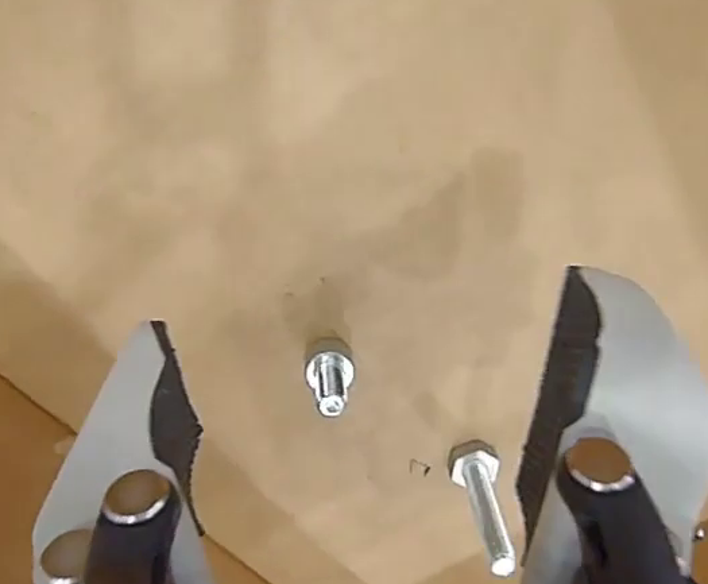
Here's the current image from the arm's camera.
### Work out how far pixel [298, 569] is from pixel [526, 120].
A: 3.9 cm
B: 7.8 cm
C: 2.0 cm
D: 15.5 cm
D

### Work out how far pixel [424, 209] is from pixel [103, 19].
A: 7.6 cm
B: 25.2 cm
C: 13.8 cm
A

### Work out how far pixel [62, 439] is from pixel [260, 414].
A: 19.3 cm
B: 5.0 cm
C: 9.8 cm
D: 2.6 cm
B

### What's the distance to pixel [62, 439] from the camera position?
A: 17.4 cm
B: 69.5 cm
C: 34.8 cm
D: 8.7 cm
A

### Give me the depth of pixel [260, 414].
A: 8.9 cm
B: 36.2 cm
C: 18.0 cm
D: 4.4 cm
C

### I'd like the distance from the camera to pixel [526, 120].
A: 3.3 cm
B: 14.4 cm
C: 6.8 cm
B

